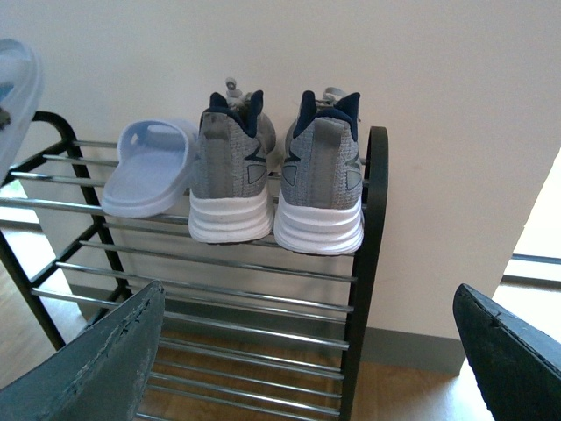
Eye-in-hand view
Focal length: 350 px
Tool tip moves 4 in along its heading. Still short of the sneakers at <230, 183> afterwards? yes
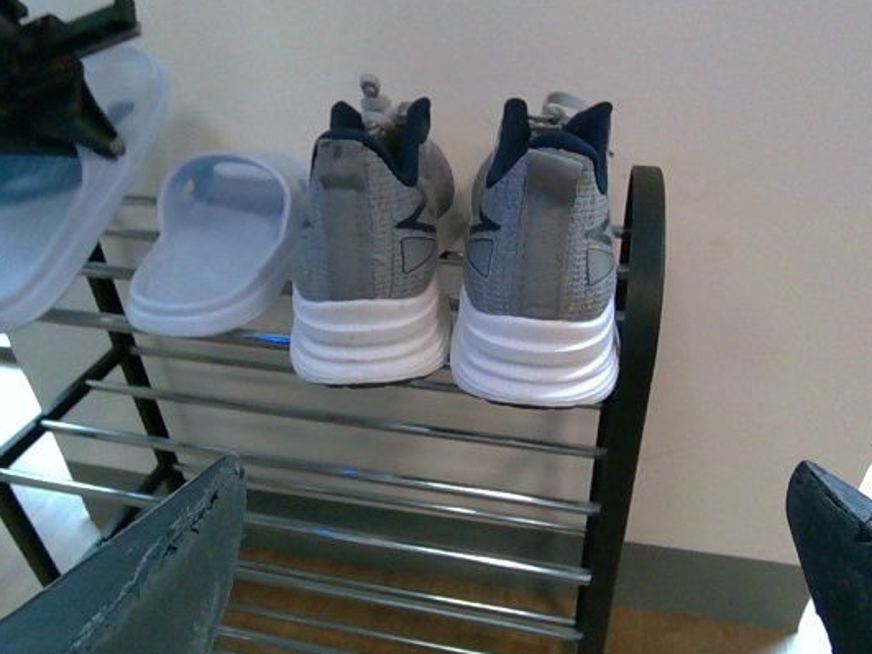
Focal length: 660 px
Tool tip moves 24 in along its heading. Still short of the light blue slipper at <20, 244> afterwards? no
